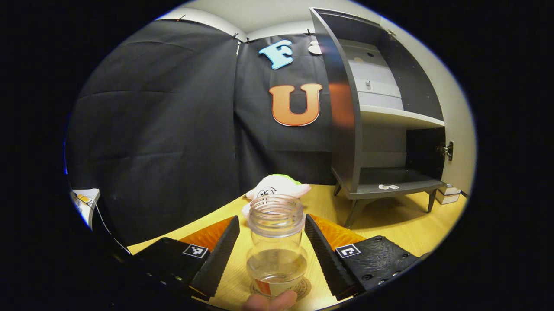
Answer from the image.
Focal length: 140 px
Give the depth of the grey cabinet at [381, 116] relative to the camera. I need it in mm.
241mm or so.
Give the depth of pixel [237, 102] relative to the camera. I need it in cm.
Approximately 75.6cm.
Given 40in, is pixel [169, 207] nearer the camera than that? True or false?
True
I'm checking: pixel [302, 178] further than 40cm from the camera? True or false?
True
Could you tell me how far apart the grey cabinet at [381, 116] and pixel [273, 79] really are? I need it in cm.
68.5cm or so.
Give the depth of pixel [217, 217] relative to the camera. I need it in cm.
It's about 35.3cm away.
